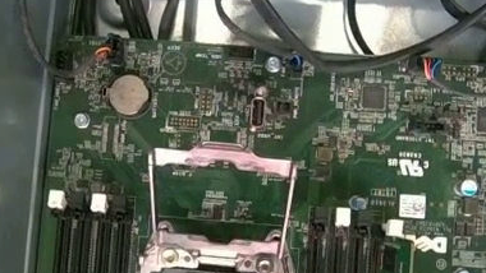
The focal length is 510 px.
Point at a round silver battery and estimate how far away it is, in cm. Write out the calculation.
Pixel: (128, 93)
Opposite edges: (113, 79), (146, 111)
Span in the image = sqrt((146 - 113)^2 + (111 - 79)^2) = 46 px
Real span ≈ 2.3 cm
Depth = focal length * real span / span in the image = 510 * 2.3 / 46 = 25.5 cm
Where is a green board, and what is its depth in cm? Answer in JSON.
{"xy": [394, 134], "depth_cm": 25.4}
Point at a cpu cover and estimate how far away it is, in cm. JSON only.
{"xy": [221, 158], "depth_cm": 24.8}
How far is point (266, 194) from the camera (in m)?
0.253
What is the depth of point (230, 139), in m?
0.255
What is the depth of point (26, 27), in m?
0.221
